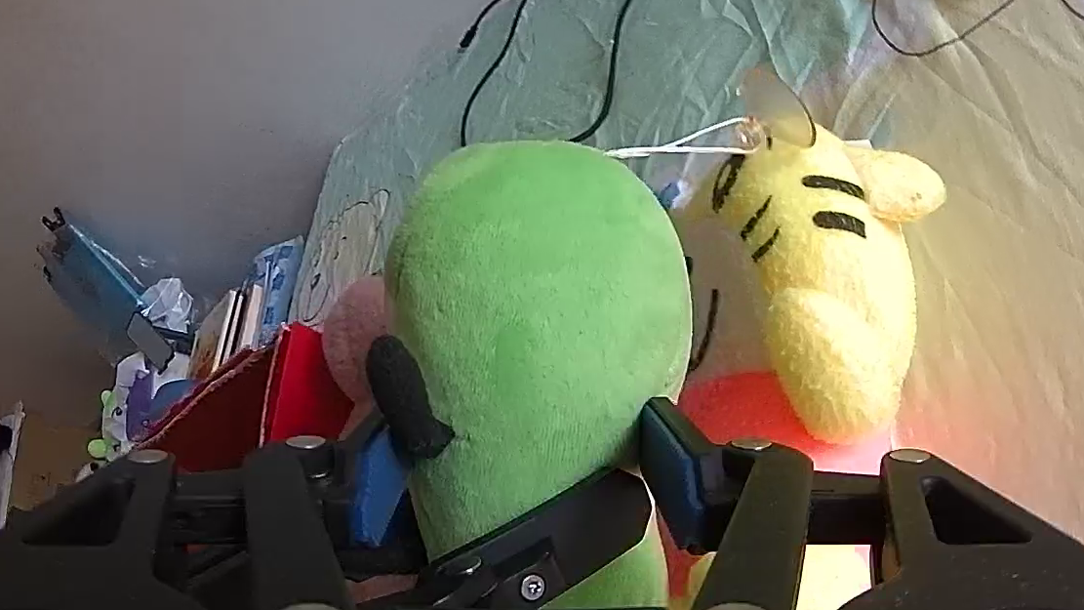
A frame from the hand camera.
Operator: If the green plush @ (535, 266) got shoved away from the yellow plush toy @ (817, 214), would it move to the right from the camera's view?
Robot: no
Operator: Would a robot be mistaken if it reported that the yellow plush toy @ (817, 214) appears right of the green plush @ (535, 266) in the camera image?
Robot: no
